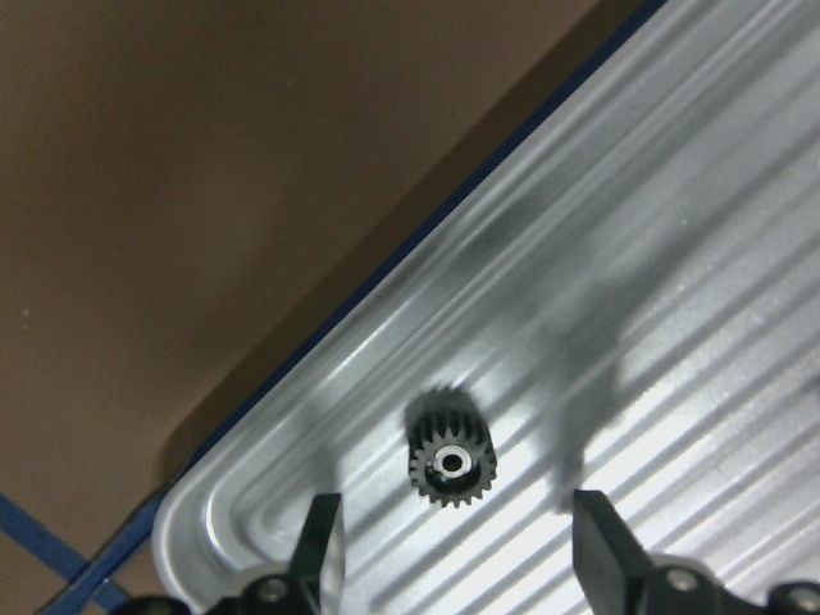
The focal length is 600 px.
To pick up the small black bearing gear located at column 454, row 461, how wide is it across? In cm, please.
2.0 cm
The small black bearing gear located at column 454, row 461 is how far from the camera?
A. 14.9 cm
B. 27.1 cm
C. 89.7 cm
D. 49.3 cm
A. 14.9 cm
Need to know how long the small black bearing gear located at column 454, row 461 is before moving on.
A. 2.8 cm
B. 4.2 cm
A. 2.8 cm
